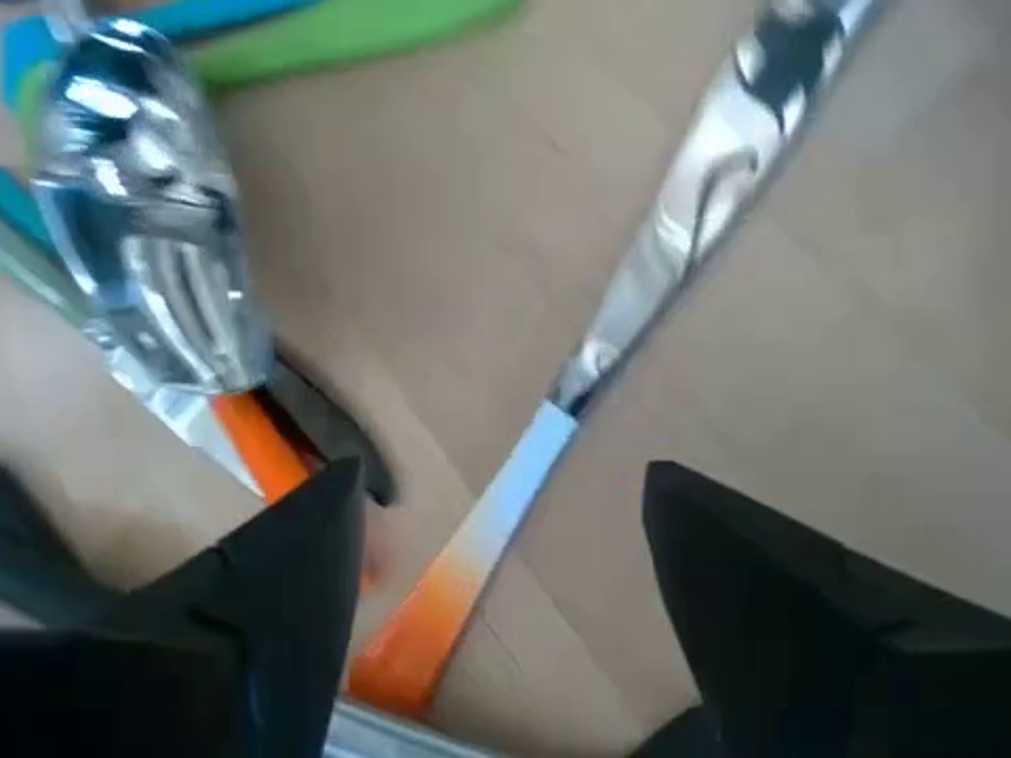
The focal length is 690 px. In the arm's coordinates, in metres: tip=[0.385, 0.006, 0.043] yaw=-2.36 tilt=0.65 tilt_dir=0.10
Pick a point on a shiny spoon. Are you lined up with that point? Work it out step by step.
Shiny spoon: at (156, 148)
Where the gripper would land, going straight down: (615, 462)
Error right in the picture ~ -0.113 m
Error up in the picture ~ 0.081 m
Picture right, in the arm's axes = (cos(yaw), sin(yaw)) = (cos(-2.36), sin(-2.36)) = (-0.710, -0.704)
Picture up, in the arm's axes = (-sin(yaw), cos(yaw)) = (0.704, -0.710)
Move = error right * picture right + error up * picture up = -0.113 * (-0.710, -0.704) + 0.081 * (0.704, -0.710) = (0.137, 0.022) m
New position = tip + move = (0.385, 0.006) + (0.137, 0.022) = (0.522, 0.028) m
Length of the move = sqrt(0.137**2 + 0.022**2) = 0.139 m
Lined up (within 0.02 m)? 0.139 >= 0.02, so no
